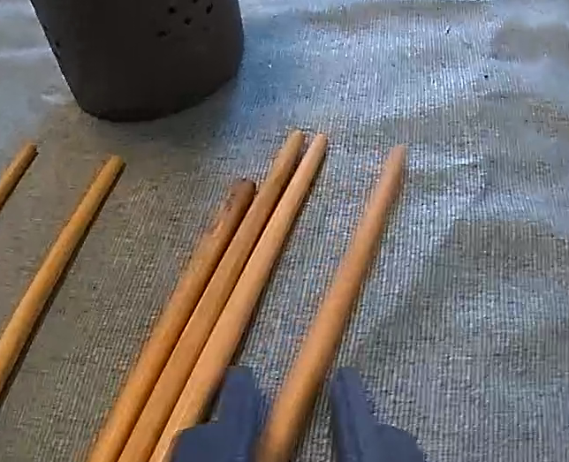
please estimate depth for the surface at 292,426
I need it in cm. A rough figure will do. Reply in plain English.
Relative to the camera, the surface at 292,426 sits at a depth of 12 centimetres.
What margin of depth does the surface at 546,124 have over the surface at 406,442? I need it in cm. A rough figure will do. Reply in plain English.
Seen from the camera, the surface at 546,124 lies further off than the surface at 406,442 by about 8 centimetres.
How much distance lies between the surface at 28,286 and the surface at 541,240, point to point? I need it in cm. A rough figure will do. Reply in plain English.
The actual distance between the surface at 28,286 and the surface at 541,240 is close to 16 centimetres.
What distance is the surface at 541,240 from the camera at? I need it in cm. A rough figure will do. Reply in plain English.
In camera coordinates, the surface at 541,240 has a depth of 15 centimetres.
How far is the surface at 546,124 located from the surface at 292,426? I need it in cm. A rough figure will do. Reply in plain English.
Measured point to point, the surface at 546,124 and the surface at 292,426 are 13 centimetres apart.
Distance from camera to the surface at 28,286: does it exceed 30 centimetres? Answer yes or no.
No
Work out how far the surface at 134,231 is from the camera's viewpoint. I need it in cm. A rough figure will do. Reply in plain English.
The depth of the surface at 134,231 is 17 centimetres.
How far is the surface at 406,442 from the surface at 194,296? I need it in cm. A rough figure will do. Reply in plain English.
The estimated distance from the surface at 194,296 to the surface at 406,442 is 7 centimetres.
